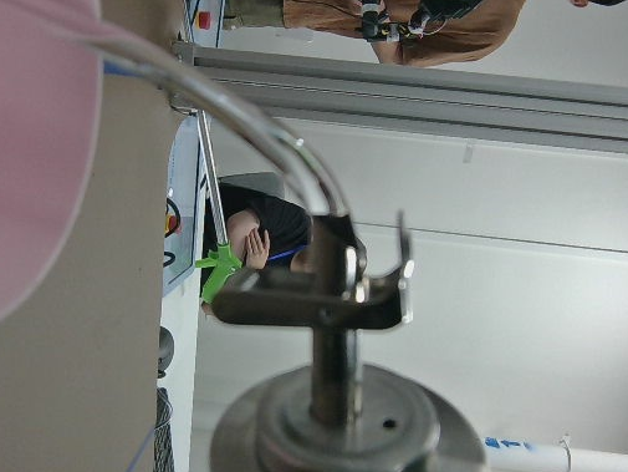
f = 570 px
What is the depth value of the spot at (91, 37)? In cm, please. 11.0 centimetres
Which has more distance from the camera: the spot at (346, 365) or the spot at (560, 146)? The spot at (560, 146)
Find the distance between the spot at (369, 111) and the camera. In cm, please. 56.1 centimetres
Which of the two, the spot at (96, 212) or the spot at (19, 356), is further from the camera? The spot at (96, 212)
Give me the range from the camera to the spot at (192, 294). In cm, please. 128.9 centimetres
How far does the spot at (96, 212) sit from the spot at (346, 365)? In cm, please. 29.3 centimetres
Can you measure the spot at (19, 356) to the spot at (192, 294)? In cm, please. 95.9 centimetres
